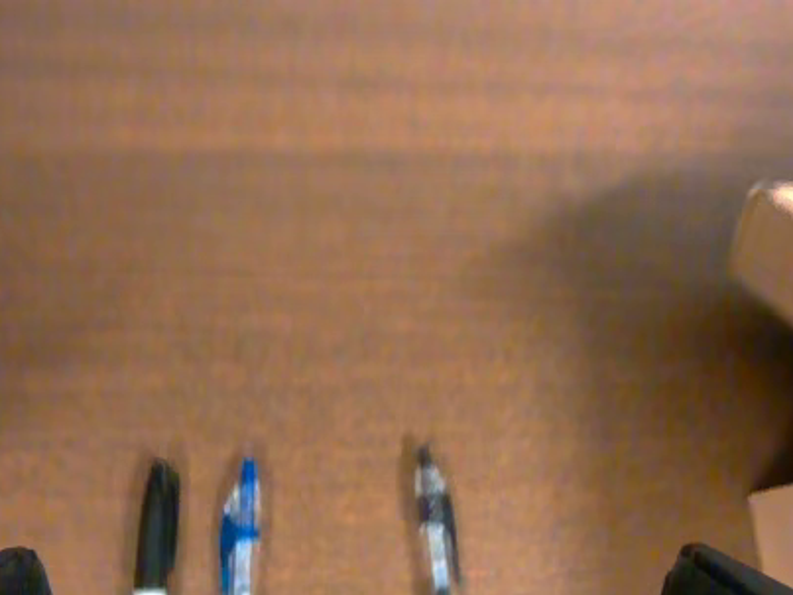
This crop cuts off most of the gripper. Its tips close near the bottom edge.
does the gripper's pointing line pass within 0.04 m of the dark grey pen at (431, 489)
Write 1 for yes and 0 for no.
=> 0
Along the gripper's forward direction, how far do the fingertips have left to the blue pen at (239, 528)? Round it.
=> 0.13 m
What depth would a depth sensor at the camera report for the dark slim pen at (160, 509)? Round it.
=> 0.25 m
Determine the axial distance between the fingertips and the dark grey pen at (431, 489). Round it.
=> 0.14 m
Please say if the dark slim pen at (160, 509) is on the left or right of the tool.
=> left
